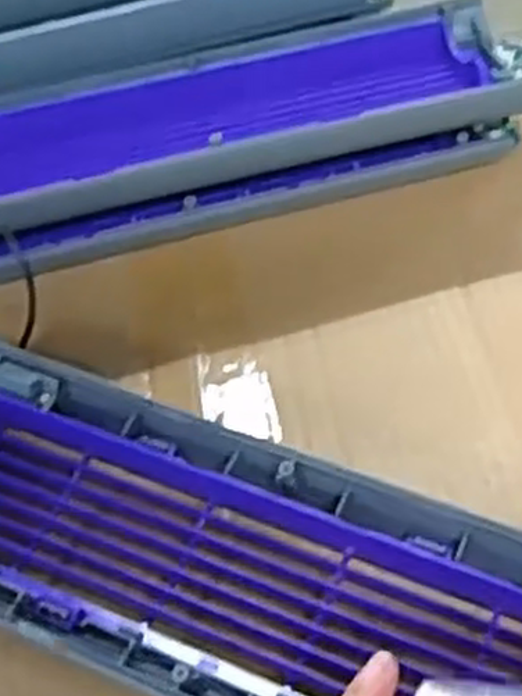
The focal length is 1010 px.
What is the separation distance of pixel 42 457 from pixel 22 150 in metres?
0.134

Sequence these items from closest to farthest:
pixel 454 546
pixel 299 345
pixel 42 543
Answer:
pixel 454 546 → pixel 42 543 → pixel 299 345

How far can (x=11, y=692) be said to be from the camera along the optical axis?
1.064ft

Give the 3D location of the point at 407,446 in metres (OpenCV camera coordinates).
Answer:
(0.053, 0.035, 0.361)

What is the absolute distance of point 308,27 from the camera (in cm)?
45.1

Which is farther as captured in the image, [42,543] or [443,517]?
[42,543]

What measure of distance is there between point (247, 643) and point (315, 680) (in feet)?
0.082

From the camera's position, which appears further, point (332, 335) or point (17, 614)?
point (332, 335)

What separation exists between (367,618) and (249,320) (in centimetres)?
13.8

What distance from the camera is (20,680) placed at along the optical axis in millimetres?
326

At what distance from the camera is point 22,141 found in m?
0.422

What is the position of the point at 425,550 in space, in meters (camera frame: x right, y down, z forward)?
(0.051, 0.062, 0.311)

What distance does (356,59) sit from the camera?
17.26 inches

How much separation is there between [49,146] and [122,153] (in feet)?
0.097

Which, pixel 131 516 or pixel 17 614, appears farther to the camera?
pixel 131 516

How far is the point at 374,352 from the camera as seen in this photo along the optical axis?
1.282 ft

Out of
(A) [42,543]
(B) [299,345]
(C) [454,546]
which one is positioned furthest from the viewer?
(B) [299,345]

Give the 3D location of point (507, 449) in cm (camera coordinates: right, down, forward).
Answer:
(8.7, 3.6, 35.2)

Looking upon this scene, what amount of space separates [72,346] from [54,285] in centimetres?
3.2

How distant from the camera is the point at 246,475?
335 millimetres

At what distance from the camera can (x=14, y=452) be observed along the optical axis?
364mm

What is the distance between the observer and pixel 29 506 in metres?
0.354
